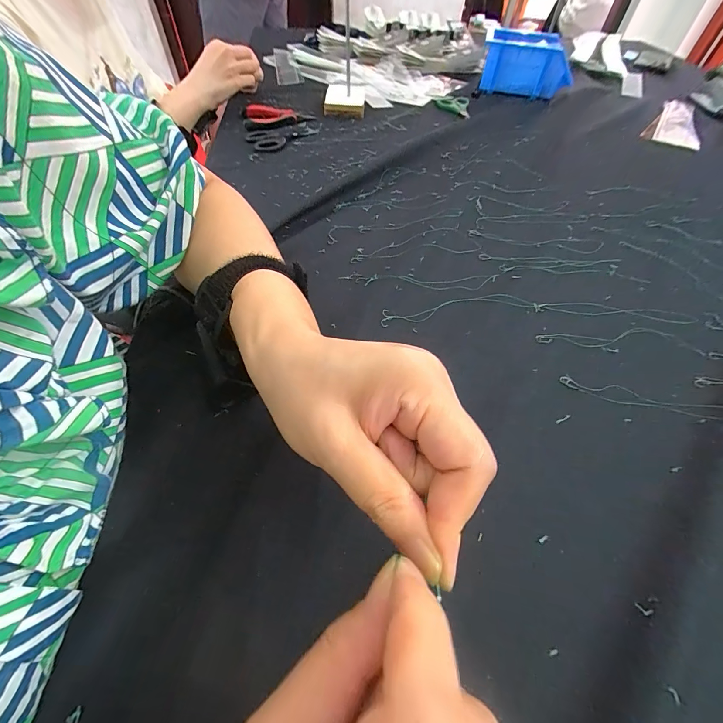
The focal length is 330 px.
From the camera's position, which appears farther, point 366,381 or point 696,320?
point 696,320

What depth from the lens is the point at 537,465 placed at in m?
0.236

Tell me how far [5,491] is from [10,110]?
16.6cm

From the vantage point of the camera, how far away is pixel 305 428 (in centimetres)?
13.4

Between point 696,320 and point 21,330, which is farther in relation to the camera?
point 696,320

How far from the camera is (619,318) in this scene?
32.4 centimetres

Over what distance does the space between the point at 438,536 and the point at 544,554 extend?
0.440 ft

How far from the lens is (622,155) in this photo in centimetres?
52.5

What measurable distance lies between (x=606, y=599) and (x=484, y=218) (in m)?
0.387

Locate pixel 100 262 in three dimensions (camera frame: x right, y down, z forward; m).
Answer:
(-0.150, -0.057, 0.191)

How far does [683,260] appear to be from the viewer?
0.384 metres

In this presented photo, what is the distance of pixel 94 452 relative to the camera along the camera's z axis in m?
0.175

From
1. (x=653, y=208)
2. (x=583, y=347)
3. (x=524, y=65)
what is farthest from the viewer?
(x=524, y=65)

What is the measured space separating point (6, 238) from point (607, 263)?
48.2cm

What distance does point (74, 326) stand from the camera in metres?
0.178

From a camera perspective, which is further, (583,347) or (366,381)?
(583,347)

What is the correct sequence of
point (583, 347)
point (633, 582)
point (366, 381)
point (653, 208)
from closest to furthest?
point (366, 381) < point (633, 582) < point (583, 347) < point (653, 208)

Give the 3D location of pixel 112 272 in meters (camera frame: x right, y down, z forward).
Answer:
(-0.148, -0.053, 0.197)

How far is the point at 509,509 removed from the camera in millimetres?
217

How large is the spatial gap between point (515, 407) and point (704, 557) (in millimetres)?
132

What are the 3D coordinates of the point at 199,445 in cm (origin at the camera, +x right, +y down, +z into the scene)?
(-11.7, 6.0, 24.0)

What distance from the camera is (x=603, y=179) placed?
47.4cm

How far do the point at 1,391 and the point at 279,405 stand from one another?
11.6 cm
